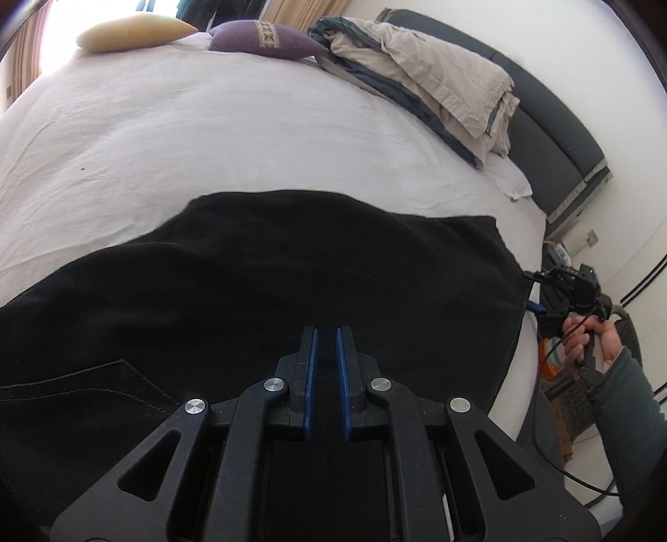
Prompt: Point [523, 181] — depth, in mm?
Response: 1008 mm

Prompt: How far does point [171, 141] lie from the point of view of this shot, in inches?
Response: 9 in

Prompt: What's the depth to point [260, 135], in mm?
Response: 297 mm

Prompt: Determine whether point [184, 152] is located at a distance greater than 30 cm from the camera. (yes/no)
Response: No

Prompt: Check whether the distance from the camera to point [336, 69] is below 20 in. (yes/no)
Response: No

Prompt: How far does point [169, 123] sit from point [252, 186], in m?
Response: 0.16 m

